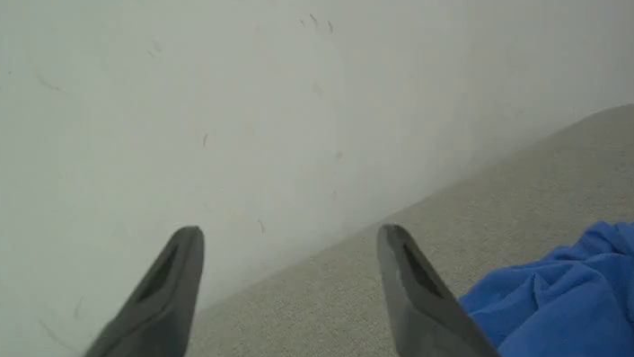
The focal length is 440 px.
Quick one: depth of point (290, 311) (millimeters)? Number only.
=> 374
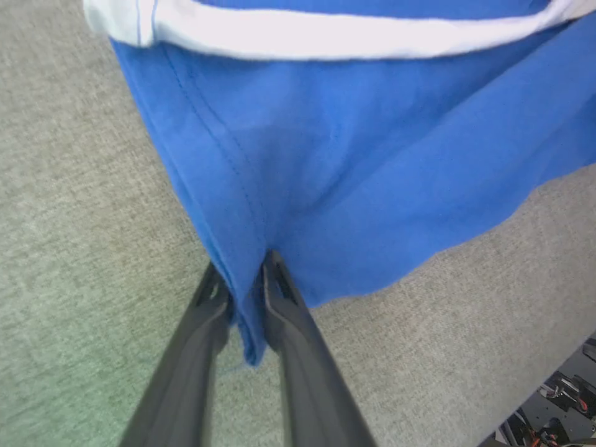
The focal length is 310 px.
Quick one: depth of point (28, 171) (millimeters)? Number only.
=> 103
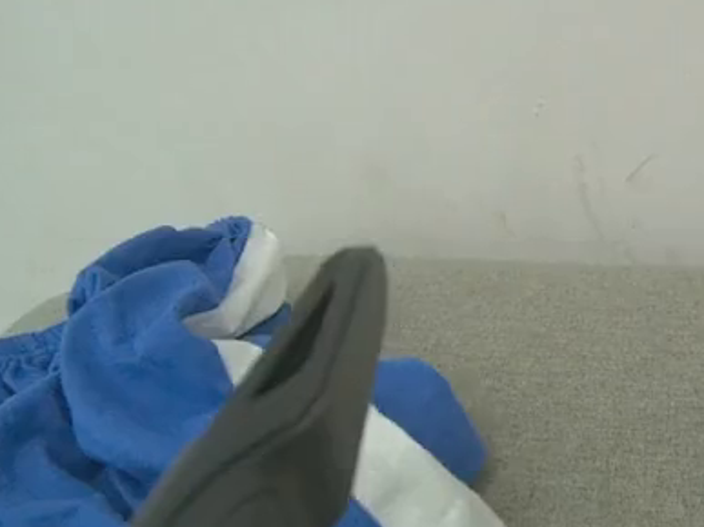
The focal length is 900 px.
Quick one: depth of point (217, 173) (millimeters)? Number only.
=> 650
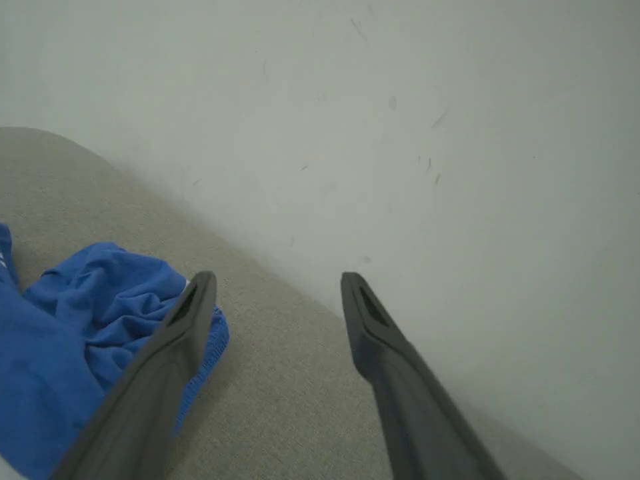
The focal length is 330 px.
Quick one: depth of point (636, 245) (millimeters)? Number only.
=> 381
